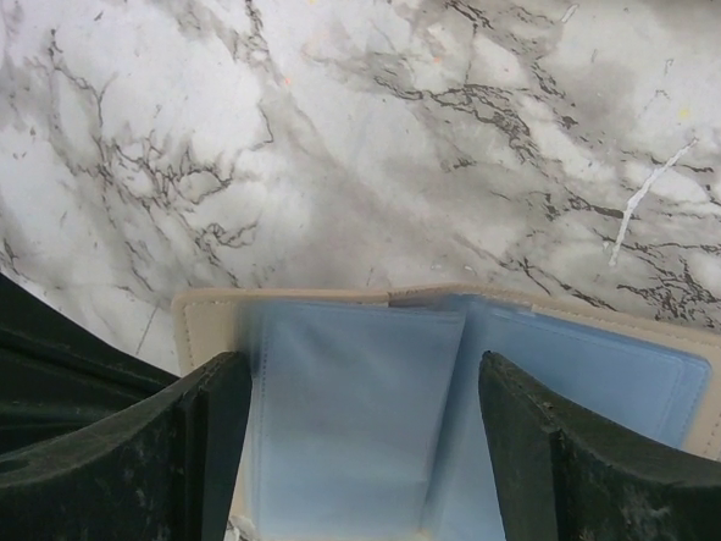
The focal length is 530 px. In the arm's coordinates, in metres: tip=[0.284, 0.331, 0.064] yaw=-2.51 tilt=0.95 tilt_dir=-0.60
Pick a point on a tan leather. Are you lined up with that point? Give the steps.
Tan leather: at (204, 305)
Where the gripper would land if lowered straight down: (367, 362)
Error right in the picture ≈ -0.038 m
Error up in the picture ≈ 0.017 m
Picture right, in the arm's axes = (cos(yaw), sin(yaw)) = (cos(-2.51), sin(-2.51)) = (-0.807, -0.590)
Picture up, in the arm's axes = (-sin(yaw), cos(yaw)) = (0.590, -0.807)
Move = error right * picture right + error up * picture up = -0.038 * (-0.807, -0.590) + 0.017 * (0.590, -0.807) = (0.041, 0.009) m
New position = tip + move = (0.284, 0.331) + (0.041, 0.009) = (0.325, 0.340) m
Distance to move = sqrt(0.041^2 + 0.009^2) = 0.042 m
Lined up (within 0.02 m)? 0.042 >= 0.02, so no
